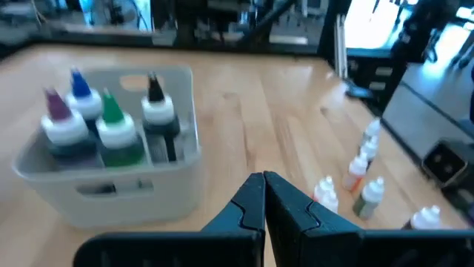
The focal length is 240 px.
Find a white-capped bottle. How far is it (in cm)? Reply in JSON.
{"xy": [425, 219], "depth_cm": 21.2}
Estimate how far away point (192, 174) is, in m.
0.214
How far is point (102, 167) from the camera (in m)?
0.219
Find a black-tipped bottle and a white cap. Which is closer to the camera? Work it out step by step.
Black-tipped bottle: at (160, 118), depth ≈ 22.6 cm
White cap: at (67, 132), depth ≈ 19.0 cm
Comparison: 19.0 < 22.6
Closer to the camera: white cap
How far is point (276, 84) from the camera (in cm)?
49.9
